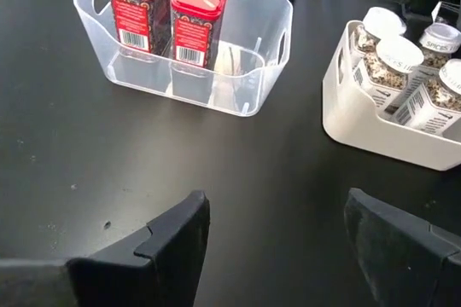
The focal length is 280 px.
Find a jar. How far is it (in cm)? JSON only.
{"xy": [437, 105], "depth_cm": 29.7}
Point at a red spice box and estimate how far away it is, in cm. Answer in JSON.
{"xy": [198, 14], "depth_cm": 26.4}
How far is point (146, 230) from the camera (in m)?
0.071
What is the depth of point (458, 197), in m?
0.337
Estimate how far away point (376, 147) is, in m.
0.322
